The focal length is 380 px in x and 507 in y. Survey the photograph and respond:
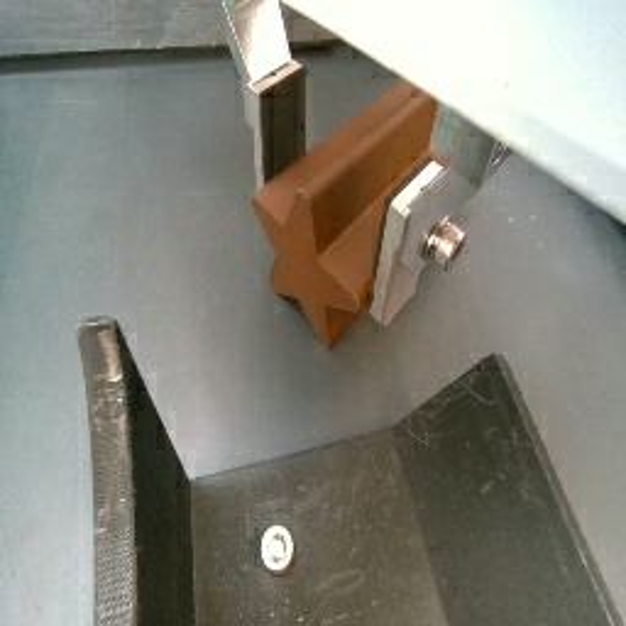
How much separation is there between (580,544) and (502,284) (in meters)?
0.10

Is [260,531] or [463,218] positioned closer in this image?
[260,531]

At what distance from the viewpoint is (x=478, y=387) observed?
116mm

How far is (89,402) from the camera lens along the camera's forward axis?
0.223 ft

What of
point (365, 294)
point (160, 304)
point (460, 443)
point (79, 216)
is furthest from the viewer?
point (79, 216)

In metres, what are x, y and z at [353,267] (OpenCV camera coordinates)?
(0.017, -0.013, 0.139)

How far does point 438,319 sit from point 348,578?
90mm

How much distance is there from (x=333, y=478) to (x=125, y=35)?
0.23 metres

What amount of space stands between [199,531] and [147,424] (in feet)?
0.15

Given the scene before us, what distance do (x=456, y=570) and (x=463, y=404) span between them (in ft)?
0.12

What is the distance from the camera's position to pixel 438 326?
0.539 feet

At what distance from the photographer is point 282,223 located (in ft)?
0.47

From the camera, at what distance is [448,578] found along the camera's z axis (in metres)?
0.11

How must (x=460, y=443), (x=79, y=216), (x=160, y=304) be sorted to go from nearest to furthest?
(x=460, y=443) → (x=160, y=304) → (x=79, y=216)

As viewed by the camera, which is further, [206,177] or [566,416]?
[206,177]

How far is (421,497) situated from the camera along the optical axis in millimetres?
122

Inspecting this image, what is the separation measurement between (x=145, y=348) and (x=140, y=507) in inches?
3.53

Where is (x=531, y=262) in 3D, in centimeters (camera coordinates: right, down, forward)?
(11.0, -1.9, 18.4)

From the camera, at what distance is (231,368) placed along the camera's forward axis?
15.0 centimetres

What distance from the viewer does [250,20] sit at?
0.443 feet

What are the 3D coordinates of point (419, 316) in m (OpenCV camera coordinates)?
(0.049, 0.000, 0.166)

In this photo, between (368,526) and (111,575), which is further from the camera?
(368,526)

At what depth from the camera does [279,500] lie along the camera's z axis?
122 mm
